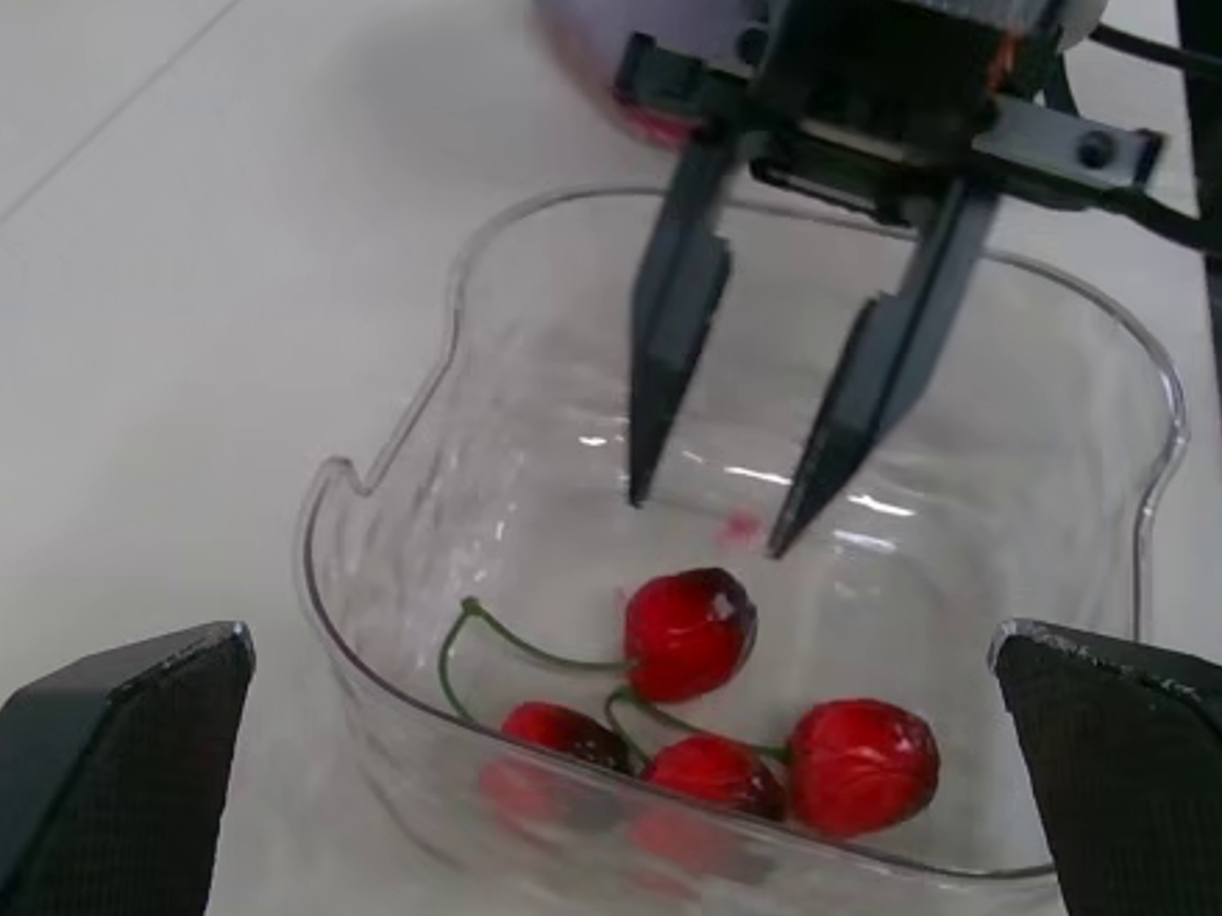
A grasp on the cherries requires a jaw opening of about 3 centimeters.
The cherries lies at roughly 23 centimeters from the camera.
